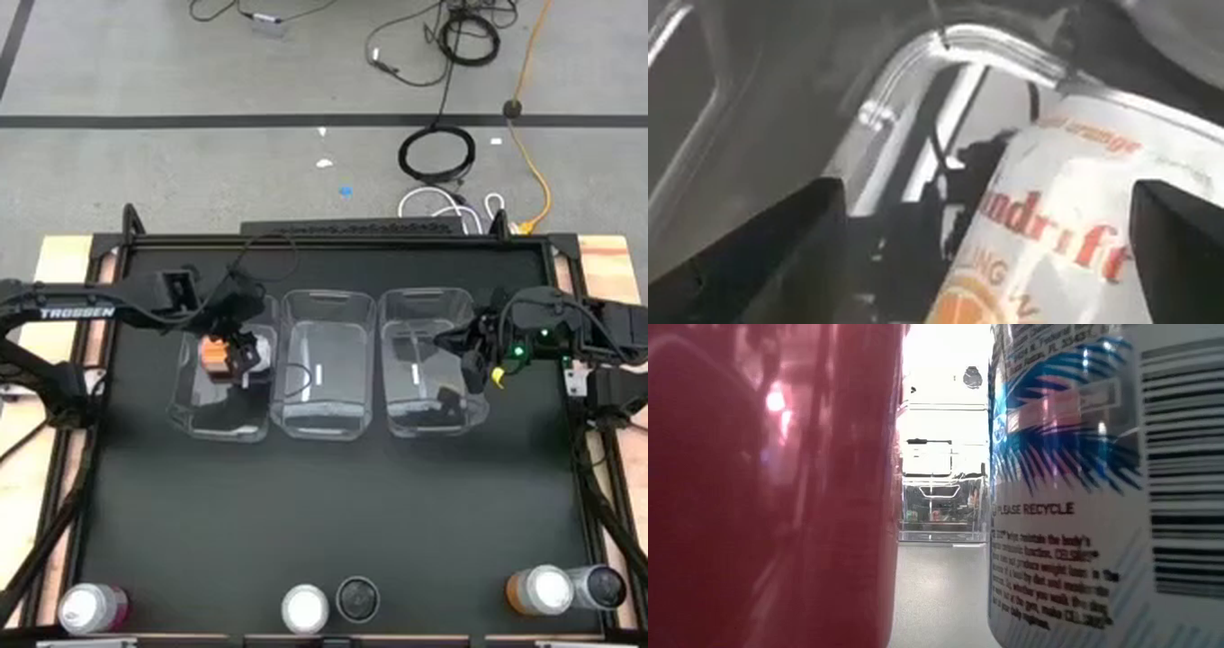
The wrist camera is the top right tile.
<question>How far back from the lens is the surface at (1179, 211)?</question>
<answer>Approx. 0.094 m</answer>
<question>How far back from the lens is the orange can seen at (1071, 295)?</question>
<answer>Approx. 0.126 m</answer>
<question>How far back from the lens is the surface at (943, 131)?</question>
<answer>Approx. 0.187 m</answer>
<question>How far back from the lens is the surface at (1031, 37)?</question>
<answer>Approx. 0.186 m</answer>
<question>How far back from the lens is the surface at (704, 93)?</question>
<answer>Approx. 0.196 m</answer>
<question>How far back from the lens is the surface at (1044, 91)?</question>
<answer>Approx. 0.185 m</answer>
